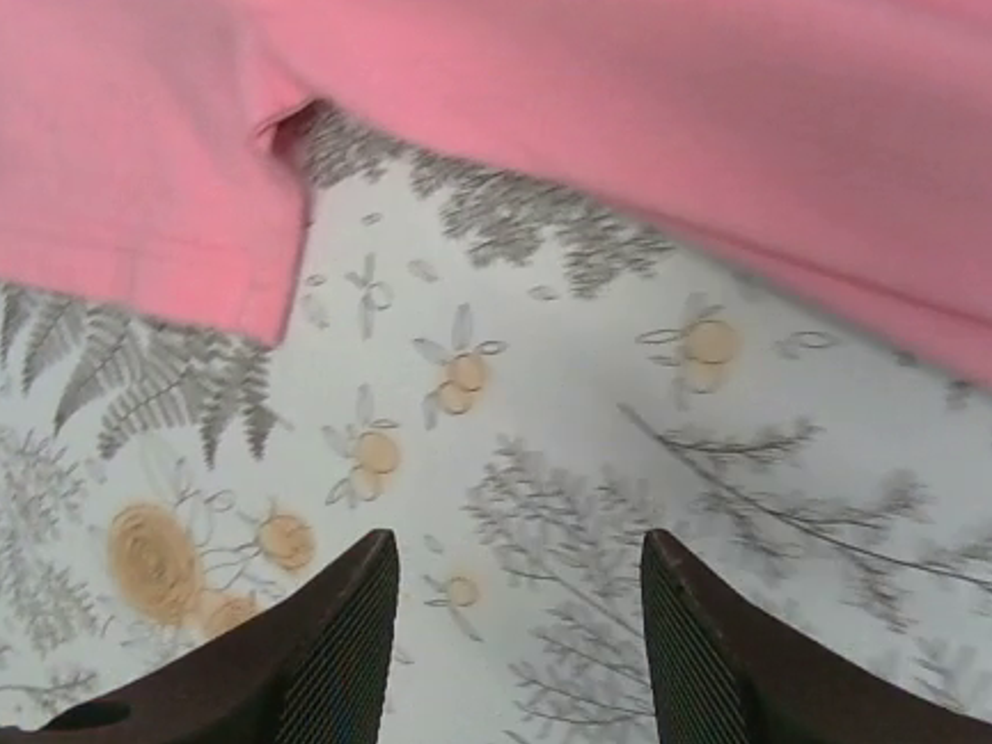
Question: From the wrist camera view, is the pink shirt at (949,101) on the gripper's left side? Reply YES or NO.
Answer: NO

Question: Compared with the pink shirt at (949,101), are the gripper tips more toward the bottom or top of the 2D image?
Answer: bottom

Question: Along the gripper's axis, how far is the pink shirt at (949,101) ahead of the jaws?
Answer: approx. 0.071 metres

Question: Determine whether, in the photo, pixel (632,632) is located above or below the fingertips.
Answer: below

